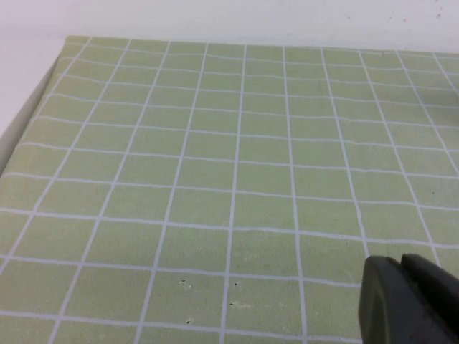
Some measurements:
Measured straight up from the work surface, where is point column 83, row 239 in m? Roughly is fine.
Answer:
Its height is 0.00 m.
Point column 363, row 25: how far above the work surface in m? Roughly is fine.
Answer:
Its height is 0.03 m.
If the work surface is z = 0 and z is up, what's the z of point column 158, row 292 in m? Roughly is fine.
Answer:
Its height is 0.00 m.
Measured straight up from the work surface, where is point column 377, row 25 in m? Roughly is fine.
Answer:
It's 0.03 m up.
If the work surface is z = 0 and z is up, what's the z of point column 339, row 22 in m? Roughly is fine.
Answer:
Its height is 0.03 m.
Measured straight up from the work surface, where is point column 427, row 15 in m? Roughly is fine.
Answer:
Its height is 0.04 m.
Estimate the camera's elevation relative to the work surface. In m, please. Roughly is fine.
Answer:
The camera is at 0.25 m.
